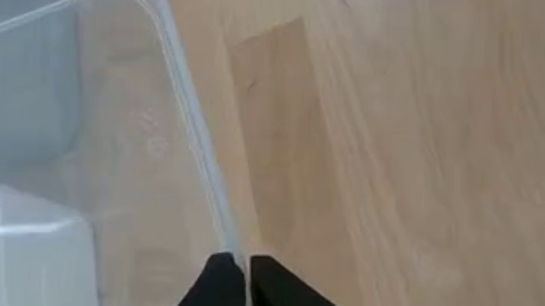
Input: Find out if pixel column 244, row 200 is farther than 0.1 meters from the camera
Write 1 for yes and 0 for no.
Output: 1
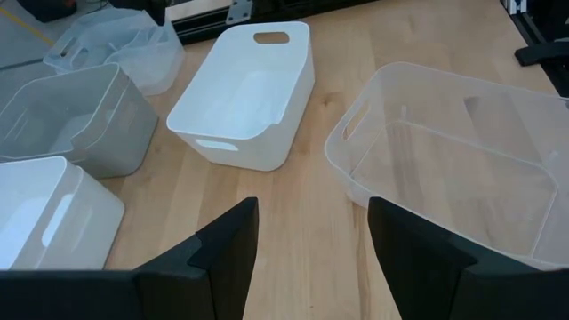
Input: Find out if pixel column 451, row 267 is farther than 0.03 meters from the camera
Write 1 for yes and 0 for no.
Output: 1
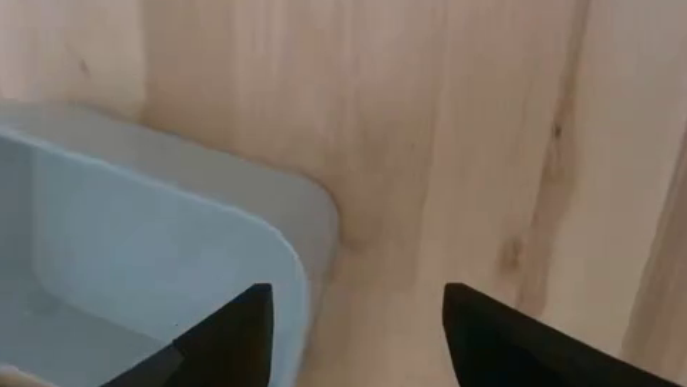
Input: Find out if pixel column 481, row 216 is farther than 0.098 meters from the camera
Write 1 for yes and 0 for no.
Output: 1
